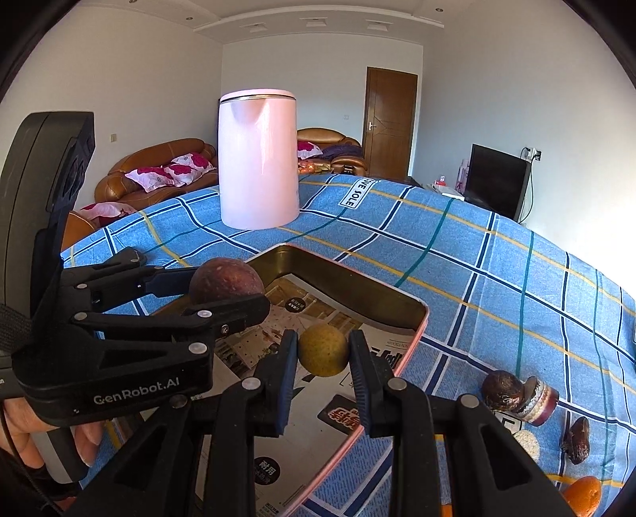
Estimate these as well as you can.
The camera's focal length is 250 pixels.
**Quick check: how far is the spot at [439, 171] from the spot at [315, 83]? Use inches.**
About 97.1 in

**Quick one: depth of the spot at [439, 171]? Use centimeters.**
About 273.9 cm

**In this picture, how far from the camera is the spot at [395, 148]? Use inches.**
About 147.9 in

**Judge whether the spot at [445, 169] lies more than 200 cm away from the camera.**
Yes

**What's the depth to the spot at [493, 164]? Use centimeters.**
About 130.3 cm

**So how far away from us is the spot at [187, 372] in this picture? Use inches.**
About 2.7 in

